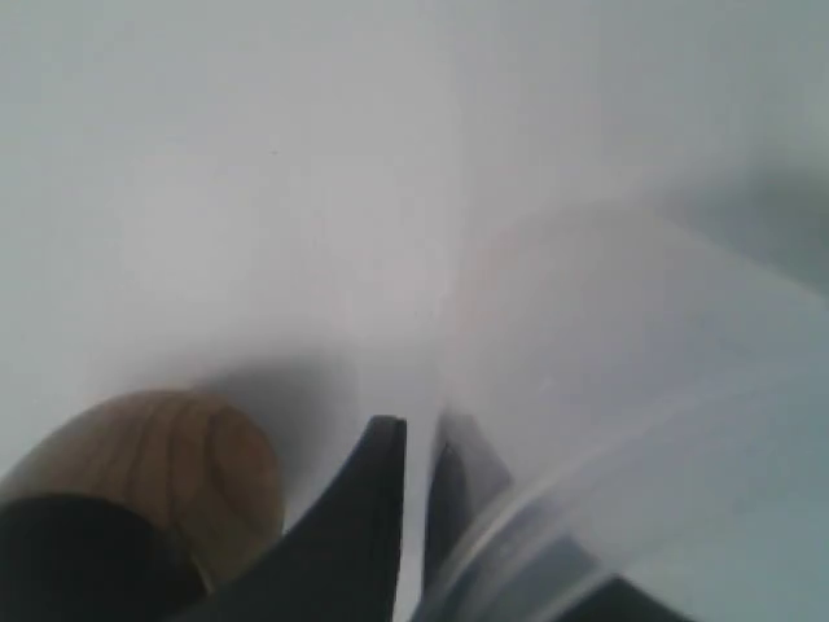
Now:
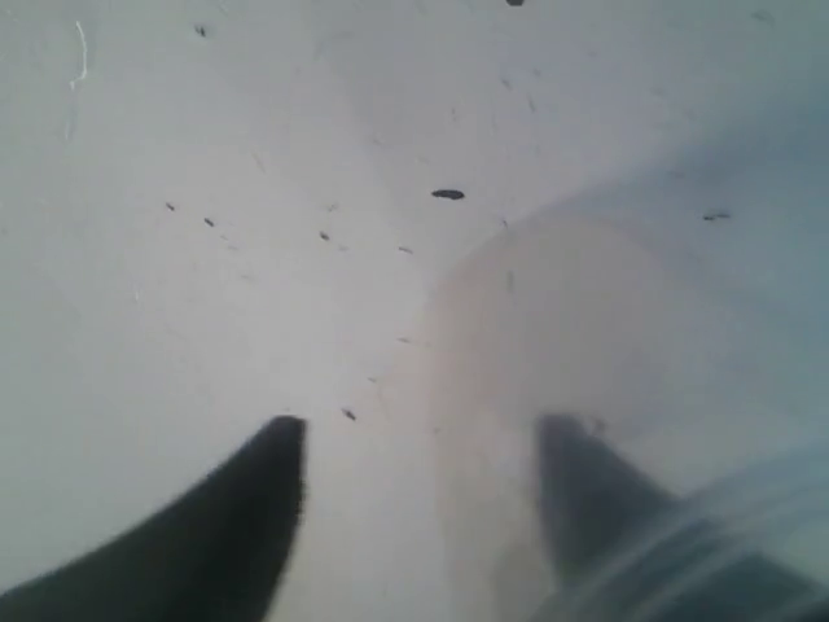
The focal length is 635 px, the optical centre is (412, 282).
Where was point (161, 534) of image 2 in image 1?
on the gripper
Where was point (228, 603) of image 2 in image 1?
on the gripper
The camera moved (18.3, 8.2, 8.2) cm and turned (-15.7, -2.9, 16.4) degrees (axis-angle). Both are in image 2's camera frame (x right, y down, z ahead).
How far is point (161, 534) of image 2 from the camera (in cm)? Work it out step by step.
In image 1: it moves with the camera, so can't triangulate
Depth ~ 7.7 cm
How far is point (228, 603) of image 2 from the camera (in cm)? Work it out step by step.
In image 1: it moves with the camera, so can't triangulate
Depth ~ 8.0 cm
